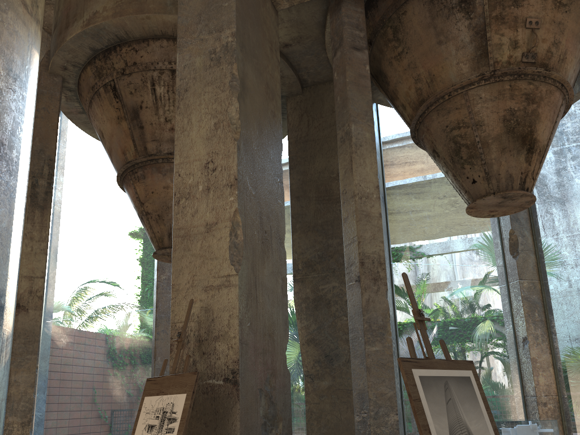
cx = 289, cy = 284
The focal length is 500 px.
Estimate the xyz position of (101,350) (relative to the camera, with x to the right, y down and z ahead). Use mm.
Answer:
(-12863, 4499, 33894)

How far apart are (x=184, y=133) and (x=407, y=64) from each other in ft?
10.9

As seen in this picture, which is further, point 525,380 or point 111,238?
point 111,238

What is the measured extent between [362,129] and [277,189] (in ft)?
4.21

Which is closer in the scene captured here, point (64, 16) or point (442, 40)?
point (442, 40)

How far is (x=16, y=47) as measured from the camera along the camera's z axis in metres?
10.4

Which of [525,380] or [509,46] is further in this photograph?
[525,380]

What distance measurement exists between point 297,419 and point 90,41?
30.8 metres

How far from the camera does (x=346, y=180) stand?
17.9 feet

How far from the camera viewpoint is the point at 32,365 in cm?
657

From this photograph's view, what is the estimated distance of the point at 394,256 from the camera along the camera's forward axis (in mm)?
42872

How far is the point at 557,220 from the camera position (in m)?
43.3

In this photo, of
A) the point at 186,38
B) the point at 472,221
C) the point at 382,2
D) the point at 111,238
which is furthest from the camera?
the point at 472,221

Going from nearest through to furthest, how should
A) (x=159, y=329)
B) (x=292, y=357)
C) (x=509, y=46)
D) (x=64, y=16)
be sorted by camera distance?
(x=509, y=46), (x=64, y=16), (x=159, y=329), (x=292, y=357)

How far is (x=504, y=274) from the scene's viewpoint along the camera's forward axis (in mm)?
36731

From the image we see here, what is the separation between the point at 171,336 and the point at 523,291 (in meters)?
6.39

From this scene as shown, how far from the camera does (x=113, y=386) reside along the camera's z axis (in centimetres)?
3518

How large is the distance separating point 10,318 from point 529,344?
969cm

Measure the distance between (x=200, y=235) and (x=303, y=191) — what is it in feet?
13.1

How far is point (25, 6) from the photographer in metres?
10.8

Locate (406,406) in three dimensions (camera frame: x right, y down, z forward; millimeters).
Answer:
(8552, 8931, 36395)

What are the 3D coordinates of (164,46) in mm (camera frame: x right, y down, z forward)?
(-1752, -3333, 6952)

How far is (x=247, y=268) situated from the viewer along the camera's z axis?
4.14 metres
